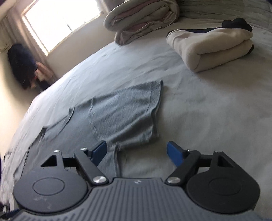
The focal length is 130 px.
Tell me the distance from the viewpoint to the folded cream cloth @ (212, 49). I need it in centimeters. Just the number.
17.5
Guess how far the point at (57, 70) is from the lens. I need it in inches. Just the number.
78.5
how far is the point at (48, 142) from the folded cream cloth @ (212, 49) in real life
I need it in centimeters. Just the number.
45.5
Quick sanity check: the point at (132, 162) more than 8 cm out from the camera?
yes
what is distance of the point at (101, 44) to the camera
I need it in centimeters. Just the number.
192.3
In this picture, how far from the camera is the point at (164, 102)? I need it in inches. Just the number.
7.9
